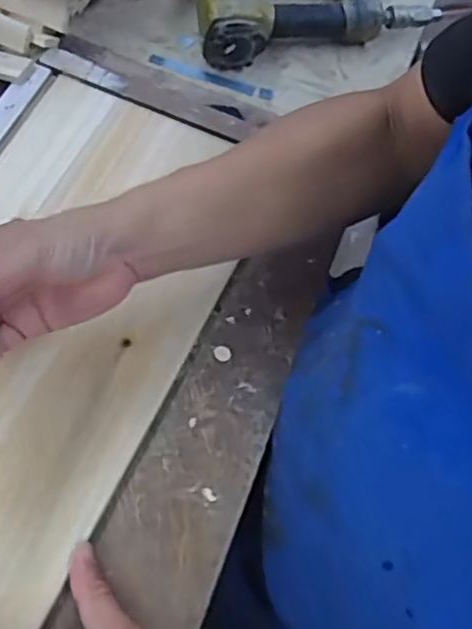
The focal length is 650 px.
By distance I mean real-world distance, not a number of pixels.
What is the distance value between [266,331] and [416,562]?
0.699 feet

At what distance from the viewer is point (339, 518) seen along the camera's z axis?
402mm

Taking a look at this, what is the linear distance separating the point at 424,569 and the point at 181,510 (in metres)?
0.17

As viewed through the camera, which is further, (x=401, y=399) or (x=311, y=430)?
(x=311, y=430)

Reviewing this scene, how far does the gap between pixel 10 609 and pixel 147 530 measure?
93mm

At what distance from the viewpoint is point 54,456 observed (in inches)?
17.89

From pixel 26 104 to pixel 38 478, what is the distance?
1.071 feet

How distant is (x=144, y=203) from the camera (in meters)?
0.42

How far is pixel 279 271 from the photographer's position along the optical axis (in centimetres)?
55.0

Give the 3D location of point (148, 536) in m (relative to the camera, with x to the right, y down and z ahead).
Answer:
(-0.059, 0.138, 0.451)

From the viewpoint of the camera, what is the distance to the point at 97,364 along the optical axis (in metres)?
0.48

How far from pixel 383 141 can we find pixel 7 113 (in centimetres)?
33.2

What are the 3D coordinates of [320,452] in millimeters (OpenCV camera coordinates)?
(47, 76, 416)

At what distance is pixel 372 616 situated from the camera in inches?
15.52

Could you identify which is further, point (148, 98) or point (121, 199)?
point (148, 98)

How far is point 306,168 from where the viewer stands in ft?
1.48

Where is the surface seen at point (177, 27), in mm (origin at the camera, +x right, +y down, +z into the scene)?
(-61, -312, 659)

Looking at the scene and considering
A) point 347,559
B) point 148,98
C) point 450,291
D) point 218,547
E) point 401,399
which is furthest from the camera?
point 148,98

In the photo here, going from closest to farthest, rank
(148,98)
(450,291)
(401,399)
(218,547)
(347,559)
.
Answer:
(450,291)
(401,399)
(347,559)
(218,547)
(148,98)

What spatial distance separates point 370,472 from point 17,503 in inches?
8.81

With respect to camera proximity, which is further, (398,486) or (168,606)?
(168,606)

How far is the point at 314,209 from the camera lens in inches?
18.22

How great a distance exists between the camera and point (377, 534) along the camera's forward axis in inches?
14.52
